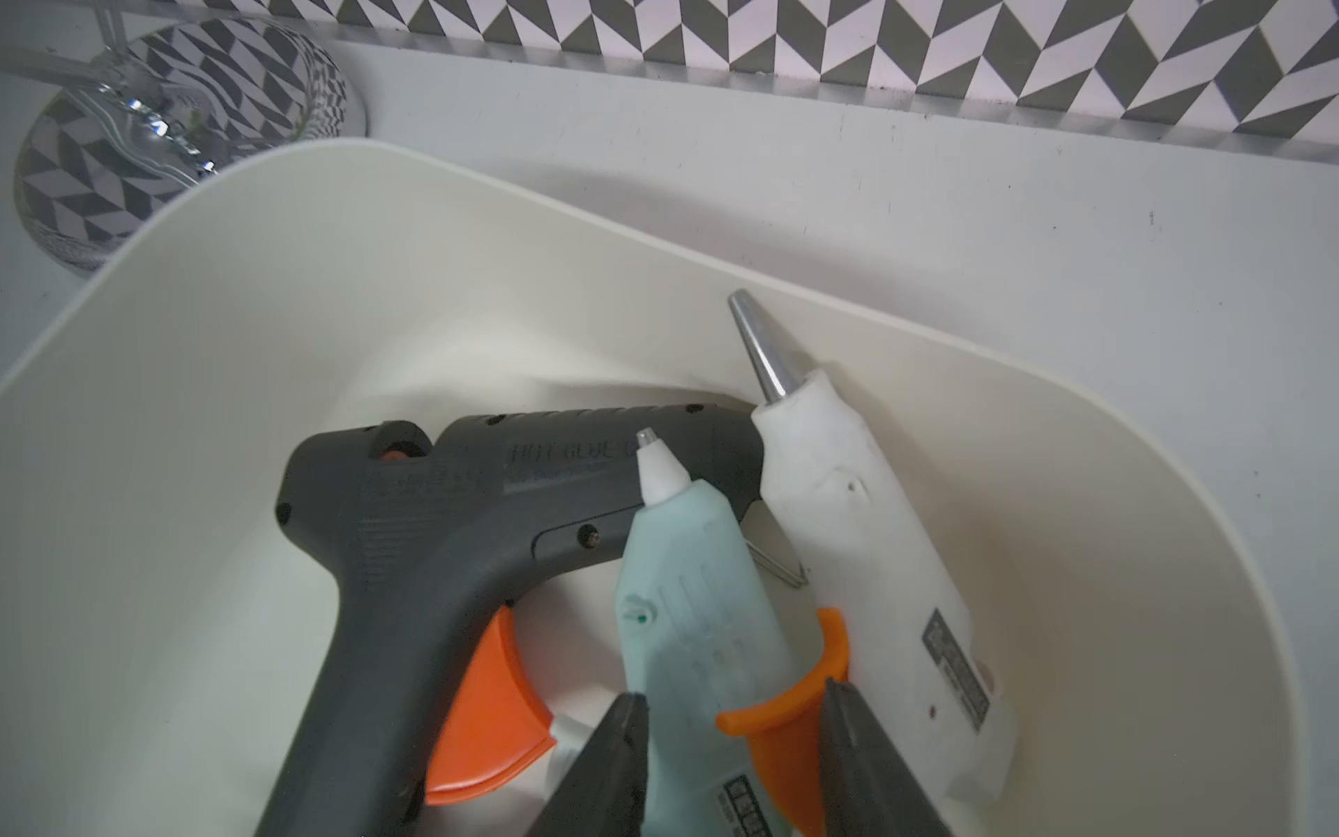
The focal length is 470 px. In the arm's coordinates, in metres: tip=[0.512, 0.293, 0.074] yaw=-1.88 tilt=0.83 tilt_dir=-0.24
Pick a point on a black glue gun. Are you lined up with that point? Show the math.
Black glue gun: pixel (434, 522)
Going straight down, the gripper lands at: (705, 699)
Error right in the picture ≈ -0.069 m
Error up in the picture ≈ 0.035 m
Picture right, in the arm's axes = (cos(yaw), sin(yaw)) = (cos(-1.88), sin(-1.88)) = (-0.304, -0.953)
Picture up, in the arm's axes = (-sin(yaw), cos(yaw)) = (0.953, -0.304)
Move = error right × picture right + error up × picture up = -0.069 × (-0.304, -0.953) + 0.035 × (0.953, -0.304) = (0.054, 0.055) m
New position = tip + move = (0.512, 0.293) + (0.054, 0.055) = (0.566, 0.348) m
Length of the move = √(0.054² + 0.055²) = 0.077 m
Lined up (within 0.02 m)? 0.077 ≥ 0.02, so no
